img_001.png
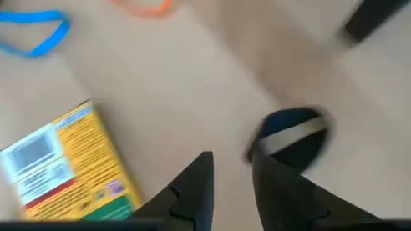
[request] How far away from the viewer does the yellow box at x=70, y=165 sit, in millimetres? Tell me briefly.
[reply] Roughly 170 millimeters from the viewpoint.
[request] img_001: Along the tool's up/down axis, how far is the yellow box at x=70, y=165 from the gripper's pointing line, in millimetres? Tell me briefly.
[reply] The yellow box at x=70, y=165 is 32 millimeters down.
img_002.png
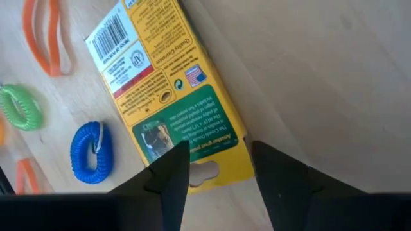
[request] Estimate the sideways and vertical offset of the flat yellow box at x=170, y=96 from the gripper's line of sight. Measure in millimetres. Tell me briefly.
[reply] Go 28 millimeters left and 27 millimeters up.
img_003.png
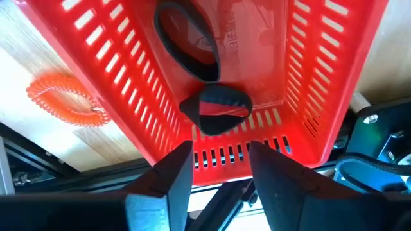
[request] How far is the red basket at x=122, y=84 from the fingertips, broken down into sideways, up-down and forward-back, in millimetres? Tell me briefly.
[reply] 52 millimeters left, 33 millimeters up and 7 millimeters forward, gripper frame.
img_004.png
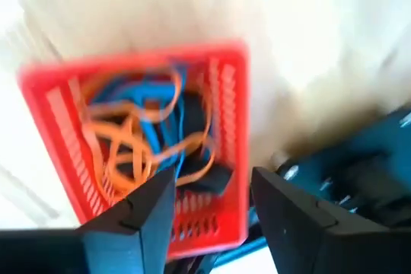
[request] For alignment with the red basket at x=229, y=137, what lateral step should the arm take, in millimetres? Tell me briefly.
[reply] Should be 13 millimeters right.
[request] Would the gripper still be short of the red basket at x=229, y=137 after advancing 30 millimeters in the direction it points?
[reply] yes
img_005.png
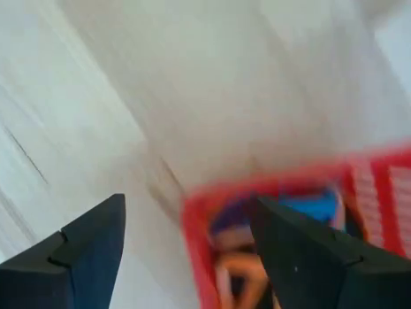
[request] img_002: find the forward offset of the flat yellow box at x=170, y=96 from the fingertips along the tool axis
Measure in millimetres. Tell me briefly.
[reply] 8 millimeters.
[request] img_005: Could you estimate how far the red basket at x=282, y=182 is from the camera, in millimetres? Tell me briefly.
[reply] The camera is 174 millimeters from the red basket at x=282, y=182.
